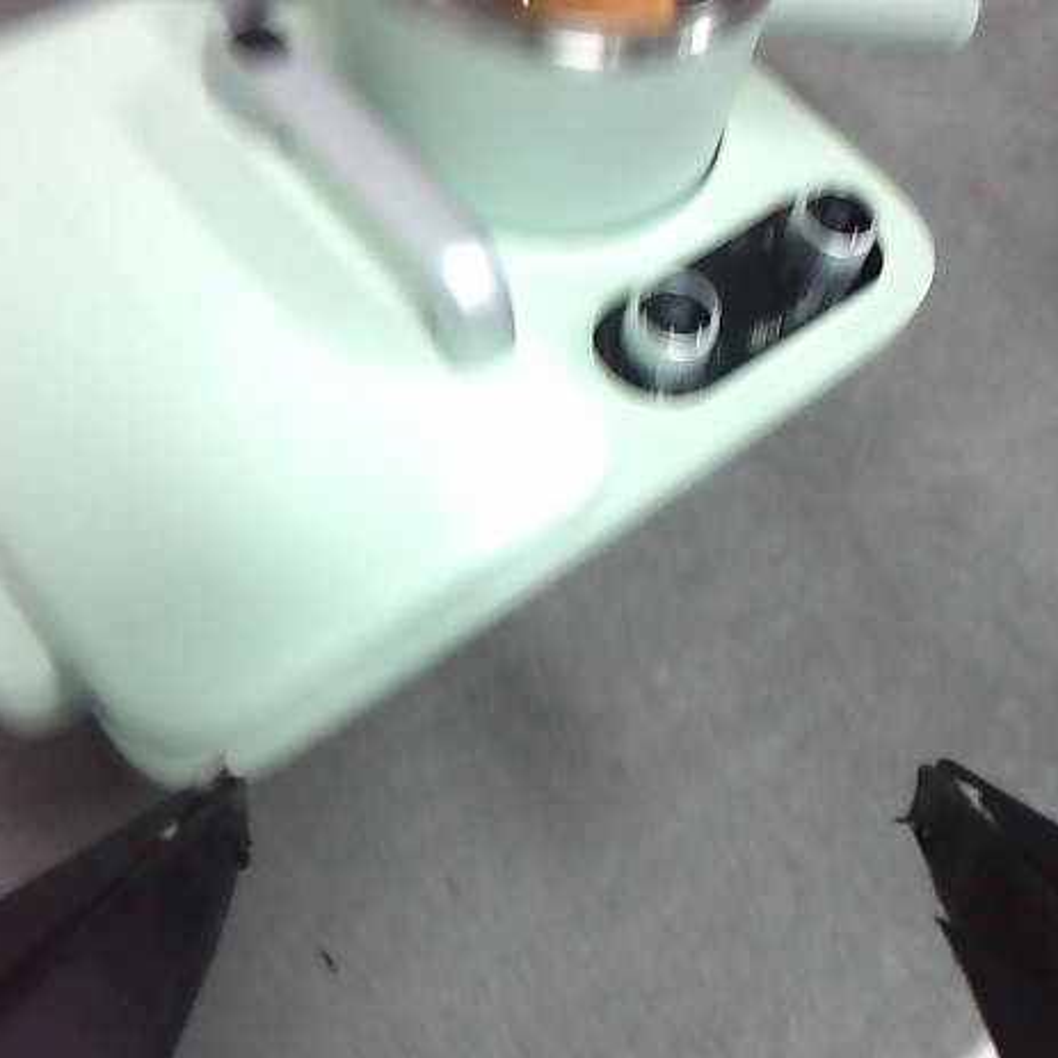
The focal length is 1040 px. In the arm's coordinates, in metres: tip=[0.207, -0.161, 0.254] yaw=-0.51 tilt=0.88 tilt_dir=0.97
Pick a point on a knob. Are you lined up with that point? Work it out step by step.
Knob: at (675, 314)
Spot straight below the gripper: (508, 1013)
Gap right in the image ≈ 0.047 m
Gap up in the image ≈ 0.214 m
Image right, in the arm's axes = (cos(yaw), sin(yaw)) = (cos(-0.51), sin(-0.51)) = (0.873, -0.488)
Image up, in the arm's axes = (-sin(yaw), cos(yaw)) = (0.488, 0.873)
Move = gap right · image right + gap up · image up = 0.047 · (0.873, -0.488) + 0.214 · (0.488, 0.873) = (0.145, 0.164) m
Goal = tip + move = (0.207, -0.161) + (0.145, 0.164) = (0.352, 0.003) m
Distance to move = √(0.145² + 0.164²) = 0.219 m
Lined up (within 0.02 m)? 0.219 ≥ 0.02, so no
